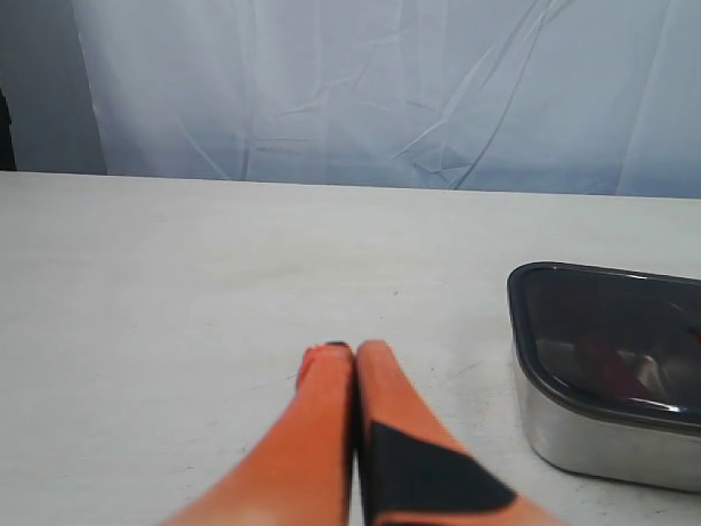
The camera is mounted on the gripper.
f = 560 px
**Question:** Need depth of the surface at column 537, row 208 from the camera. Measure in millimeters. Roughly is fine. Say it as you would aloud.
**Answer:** six hundred sixty-two millimetres

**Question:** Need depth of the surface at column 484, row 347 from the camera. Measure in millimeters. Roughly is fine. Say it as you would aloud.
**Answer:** four hundred thirty-five millimetres

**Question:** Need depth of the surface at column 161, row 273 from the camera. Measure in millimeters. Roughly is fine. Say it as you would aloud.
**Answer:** four hundred ninety-five millimetres

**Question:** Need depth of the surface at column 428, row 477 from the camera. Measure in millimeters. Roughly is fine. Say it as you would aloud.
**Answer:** seventy-one millimetres

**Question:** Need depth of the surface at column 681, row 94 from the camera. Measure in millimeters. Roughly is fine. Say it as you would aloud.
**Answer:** six hundred ninety millimetres

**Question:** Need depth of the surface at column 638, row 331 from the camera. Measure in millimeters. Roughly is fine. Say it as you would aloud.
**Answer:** four hundred twenty-six millimetres

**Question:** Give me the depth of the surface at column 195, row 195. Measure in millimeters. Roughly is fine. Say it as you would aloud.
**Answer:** six hundred thirty-seven millimetres

